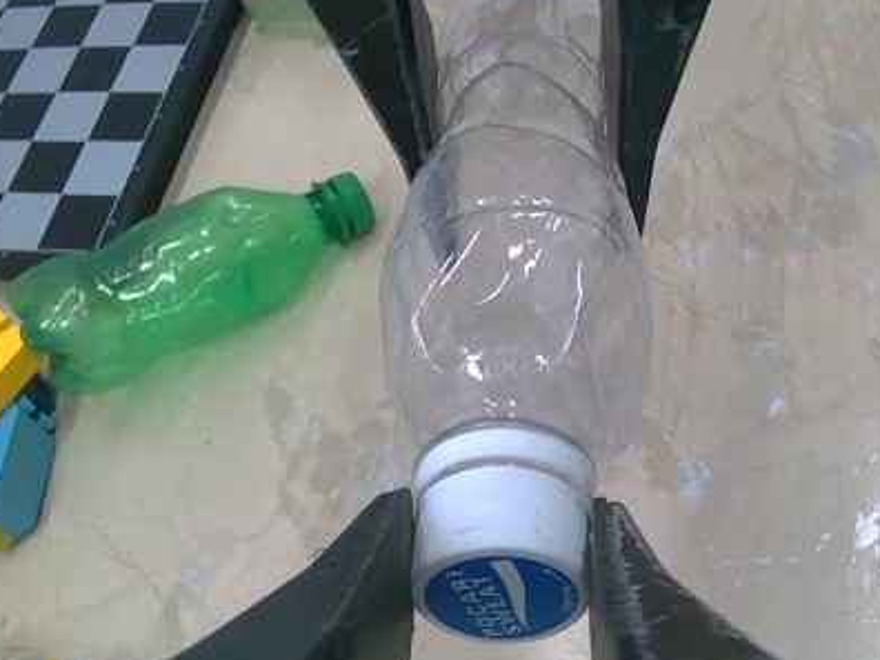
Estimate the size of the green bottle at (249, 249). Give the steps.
True span ≈ 15.9 cm
Opposite edges: (31, 345), (368, 197)
Span in the image = √((368 − 31)² + (345 − 197)²) = 368 px
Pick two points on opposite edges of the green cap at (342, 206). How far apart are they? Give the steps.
True span ≈ 3.0 cm
Opposite edges: (329, 178), (357, 235)
Span in the image = √((357 − 329)² + (235 − 178)²) = 64 px
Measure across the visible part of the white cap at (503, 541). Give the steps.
True span ≈ 3.5 cm
Opposite edges: (500, 638), (507, 425)
Span in the image = √((507 − 500)² + (638 − 425)²) = 213 px
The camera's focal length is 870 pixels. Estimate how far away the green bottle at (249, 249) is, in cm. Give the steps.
Distance = focal length × true span ÷ span in the image = 870 × 15.9 ÷ 368 = 37.6 cm
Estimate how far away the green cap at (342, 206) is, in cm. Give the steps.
Distance = focal length × true span ÷ span in the image = 870 × 3.0 ÷ 64 = 40.8 cm
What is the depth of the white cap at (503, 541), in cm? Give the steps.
Distance = focal length × true span ÷ span in the image = 870 × 3.5 ÷ 213 = 14.3 cm
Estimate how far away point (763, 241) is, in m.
0.394
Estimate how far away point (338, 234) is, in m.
0.418
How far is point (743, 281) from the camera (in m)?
0.386
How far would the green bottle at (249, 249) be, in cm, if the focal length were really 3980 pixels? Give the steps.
Distance = focal length × true span ÷ span in the image = 3980 × 15.9 ÷ 368 = 172.0 cm
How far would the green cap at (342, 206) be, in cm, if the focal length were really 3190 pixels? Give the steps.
Distance = focal length × true span ÷ span in the image = 3190 × 3.0 ÷ 64 = 149.5 cm
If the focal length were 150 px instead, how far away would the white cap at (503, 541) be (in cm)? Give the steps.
Distance = focal length × true span ÷ span in the image = 150 × 3.5 ÷ 213 = 2.5 cm
